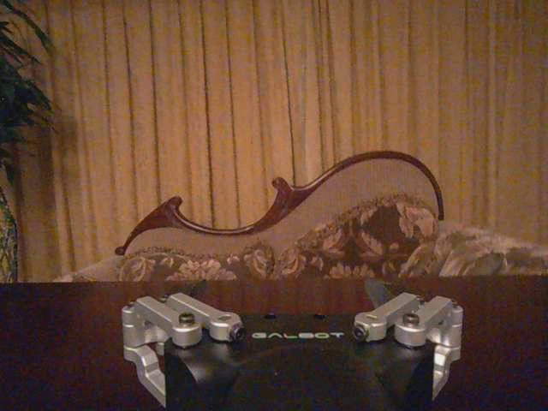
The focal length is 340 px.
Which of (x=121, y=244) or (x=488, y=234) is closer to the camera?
(x=488, y=234)

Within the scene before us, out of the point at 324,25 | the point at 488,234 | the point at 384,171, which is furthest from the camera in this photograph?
the point at 324,25

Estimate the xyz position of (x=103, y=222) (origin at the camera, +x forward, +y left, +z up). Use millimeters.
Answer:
(2355, 1181, -103)

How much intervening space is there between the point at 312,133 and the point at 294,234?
81.4 centimetres

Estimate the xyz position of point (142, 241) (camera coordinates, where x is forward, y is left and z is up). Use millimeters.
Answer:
(1734, 662, -178)

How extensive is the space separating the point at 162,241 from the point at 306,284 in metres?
1.32

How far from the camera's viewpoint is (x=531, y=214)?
2.13 meters

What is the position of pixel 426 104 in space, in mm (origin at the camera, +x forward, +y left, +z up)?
(2122, -998, 662)

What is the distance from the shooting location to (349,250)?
4.631ft

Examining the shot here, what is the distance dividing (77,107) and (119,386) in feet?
8.12

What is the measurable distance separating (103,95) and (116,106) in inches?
4.78

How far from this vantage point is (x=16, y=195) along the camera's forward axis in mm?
2358

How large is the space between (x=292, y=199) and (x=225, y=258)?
0.46 m

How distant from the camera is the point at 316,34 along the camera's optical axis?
6.991 feet

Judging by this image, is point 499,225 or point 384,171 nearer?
point 384,171

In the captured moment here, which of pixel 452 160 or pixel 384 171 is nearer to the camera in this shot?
pixel 384 171

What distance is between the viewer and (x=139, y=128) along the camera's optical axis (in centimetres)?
226.3

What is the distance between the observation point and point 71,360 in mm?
334

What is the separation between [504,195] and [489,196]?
10.5 centimetres

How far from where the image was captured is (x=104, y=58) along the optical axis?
88.01 inches

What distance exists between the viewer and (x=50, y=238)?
2.38 m

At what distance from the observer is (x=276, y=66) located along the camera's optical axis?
7.062 feet

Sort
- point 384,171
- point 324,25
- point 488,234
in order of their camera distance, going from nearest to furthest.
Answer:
point 488,234, point 384,171, point 324,25
